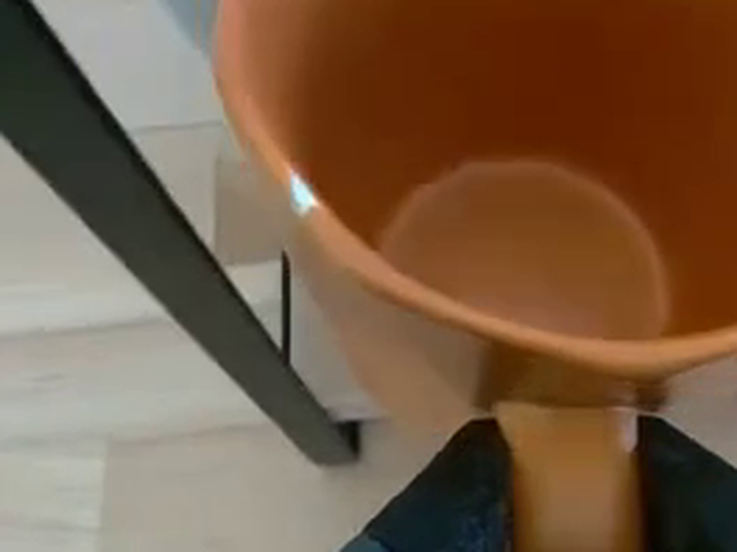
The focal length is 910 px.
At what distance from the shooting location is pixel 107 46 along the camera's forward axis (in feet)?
0.974

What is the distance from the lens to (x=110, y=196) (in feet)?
0.340

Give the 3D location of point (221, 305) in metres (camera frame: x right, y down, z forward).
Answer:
(-0.021, 0.004, 0.134)

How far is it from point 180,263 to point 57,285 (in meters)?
0.163

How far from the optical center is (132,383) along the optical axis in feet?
0.845

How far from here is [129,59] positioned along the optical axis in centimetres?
29.3

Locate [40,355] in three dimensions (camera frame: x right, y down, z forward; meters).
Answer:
(-0.091, 0.022, 0.265)

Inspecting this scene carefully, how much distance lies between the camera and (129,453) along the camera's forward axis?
252mm

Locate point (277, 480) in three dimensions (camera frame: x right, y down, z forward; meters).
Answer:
(-0.023, 0.054, 0.242)

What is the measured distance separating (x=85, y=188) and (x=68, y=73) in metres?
0.019

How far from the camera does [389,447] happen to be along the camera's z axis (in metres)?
0.241

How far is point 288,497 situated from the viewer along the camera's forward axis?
241mm

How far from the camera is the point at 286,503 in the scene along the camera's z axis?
0.240 metres

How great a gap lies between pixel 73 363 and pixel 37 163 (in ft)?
0.576

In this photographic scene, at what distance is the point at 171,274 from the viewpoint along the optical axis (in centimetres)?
12.3
